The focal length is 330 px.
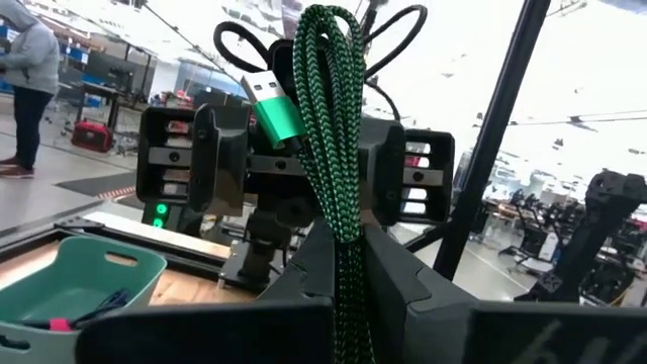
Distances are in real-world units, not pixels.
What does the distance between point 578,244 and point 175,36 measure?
17.066 ft

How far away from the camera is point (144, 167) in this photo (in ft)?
0.635

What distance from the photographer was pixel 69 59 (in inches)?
170.84

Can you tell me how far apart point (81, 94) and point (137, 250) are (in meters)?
5.164

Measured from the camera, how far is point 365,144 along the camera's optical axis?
0.197 metres

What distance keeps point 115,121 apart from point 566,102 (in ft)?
19.306

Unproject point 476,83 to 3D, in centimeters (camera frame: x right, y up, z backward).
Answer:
(178.6, 120.1, -385.3)

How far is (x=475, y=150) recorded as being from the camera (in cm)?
60.8

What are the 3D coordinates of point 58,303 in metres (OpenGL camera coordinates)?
(-0.354, -0.157, -0.428)

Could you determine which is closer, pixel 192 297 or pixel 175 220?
pixel 192 297

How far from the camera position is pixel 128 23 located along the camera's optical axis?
14.734 ft

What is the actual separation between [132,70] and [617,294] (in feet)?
20.773

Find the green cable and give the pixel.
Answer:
(334,152)

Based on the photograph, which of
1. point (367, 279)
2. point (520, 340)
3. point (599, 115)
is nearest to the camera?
point (520, 340)

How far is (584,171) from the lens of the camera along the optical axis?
400.1 cm

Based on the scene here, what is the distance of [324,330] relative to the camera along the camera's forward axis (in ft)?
0.116

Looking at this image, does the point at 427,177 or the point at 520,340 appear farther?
the point at 427,177

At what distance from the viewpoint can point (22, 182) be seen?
9.433 feet
